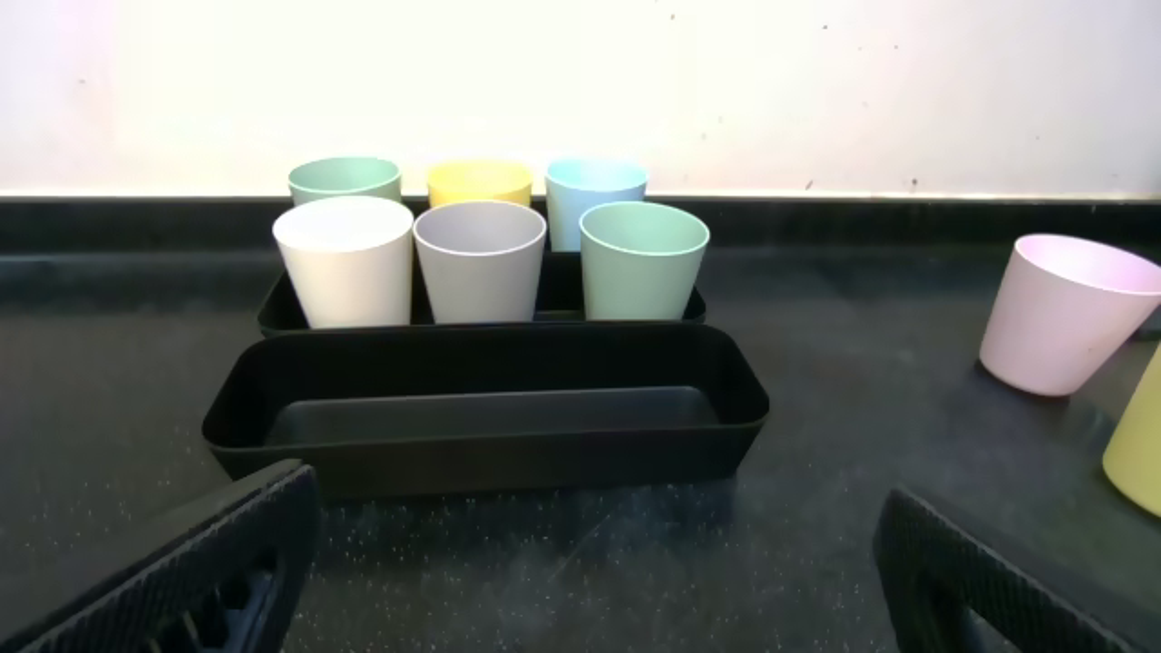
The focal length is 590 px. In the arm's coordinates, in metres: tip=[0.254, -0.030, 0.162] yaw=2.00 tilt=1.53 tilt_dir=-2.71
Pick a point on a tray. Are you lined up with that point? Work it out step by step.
Tray: pixel (483, 452)
Going straight down, the gripper lands: below the image
Offset right in the image: about -0.040 m
Offset up in the image: about 0.131 m
Image right, in the arm's axes = (cos(yaw), sin(yaw)) = (cos(2.00), sin(2.00)) = (-0.416, 0.909)
Image up, in the arm's axes = (-sin(yaw), cos(yaw)) = (-0.909, -0.416)
Move = offset right * image right + offset up * image up = -0.040 * (-0.416, 0.909) + 0.131 * (-0.909, -0.416) = (-0.102, -0.091) m
Target = tip + move = (0.254, -0.030) + (-0.102, -0.091) = (0.152, -0.121) m
Distance to move = sqrt((-0.102)^2 + (-0.091)^2) = 0.137 m
Lined up (within 0.02 m)? 0.137 >= 0.02, so no
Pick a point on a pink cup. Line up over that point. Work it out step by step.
Pink cup: pixel (1065, 312)
Going straight down, the gripper lands: below the image
Offset right in the image: about 0.274 m
Offset up in the image: about 0.247 m
Image right, in the arm's axes = (cos(yaw), sin(yaw)) = (cos(2.00), sin(2.00)) = (-0.416, 0.909)
Image up, in the arm's axes = (-sin(yaw), cos(yaw)) = (-0.909, -0.416)
Move = offset right * image right + offset up * image up = 0.274 * (-0.416, 0.909) + 0.247 * (-0.909, -0.416) = (-0.339, 0.146) m
Target = tip + move = (0.254, -0.030) + (-0.339, 0.146) = (-0.085, 0.116) m
Distance to move = sqrt((-0.339)^2 + 0.146^2) = 0.369 m
Lined up before the move (within 0.02 m)? 0.369 >= 0.02, so no
